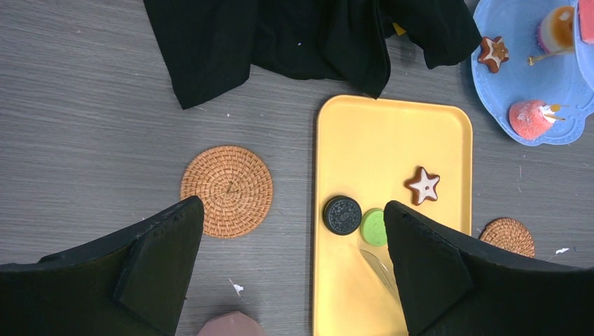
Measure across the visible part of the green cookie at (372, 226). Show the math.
Real size ≈ 4.5 cm
Edges: (370, 209), (375, 246)
Size in pixels = √((375 − 370)² + (246 − 209)²) = 37 px
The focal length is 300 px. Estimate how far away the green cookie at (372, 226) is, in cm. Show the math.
Distance from the camera = focal length × real size ÷ size in pixels = 300 × 4.5 ÷ 37 = 36.5 cm
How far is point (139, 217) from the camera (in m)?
0.301
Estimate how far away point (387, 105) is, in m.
0.375
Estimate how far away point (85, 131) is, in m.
0.288
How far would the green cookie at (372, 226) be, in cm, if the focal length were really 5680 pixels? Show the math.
Distance from the camera = focal length × real size ÷ size in pixels = 5680 × 4.5 ÷ 37 = 690.8 cm
